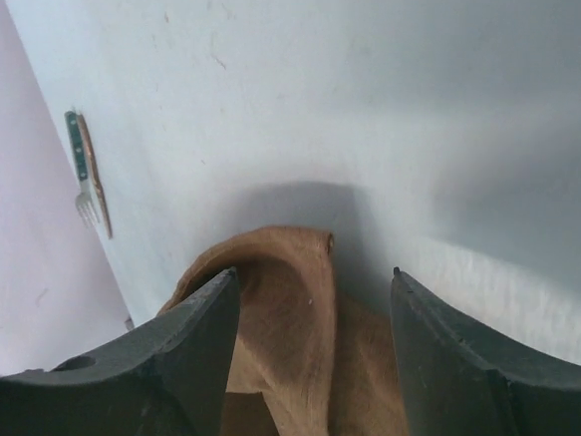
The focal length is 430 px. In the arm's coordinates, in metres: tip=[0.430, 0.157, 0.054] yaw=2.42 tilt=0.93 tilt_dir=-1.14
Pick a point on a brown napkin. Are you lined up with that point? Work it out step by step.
Brown napkin: pixel (313, 403)
Going straight down, the gripper lands at: (394, 233)
Error right in the picture ≈ 0.004 m
Error up in the picture ≈ -0.064 m
Picture right, in the arm's axes = (cos(yaw), sin(yaw)) = (cos(2.42), sin(2.42)) = (-0.751, 0.661)
Picture up, in the arm's axes = (-sin(yaw), cos(yaw)) = (-0.661, -0.751)
Move = error right × picture right + error up × picture up = 0.004 × (-0.751, 0.661) + (-0.064) × (-0.661, -0.751) = (0.039, 0.051) m
New position = tip + move = (0.430, 0.157) + (0.039, 0.051) = (0.469, 0.208) m
Distance to move = √(0.039² + 0.051²) = 0.064 m
Lined up (within 0.02 m)? 0.064 ≥ 0.02, so no
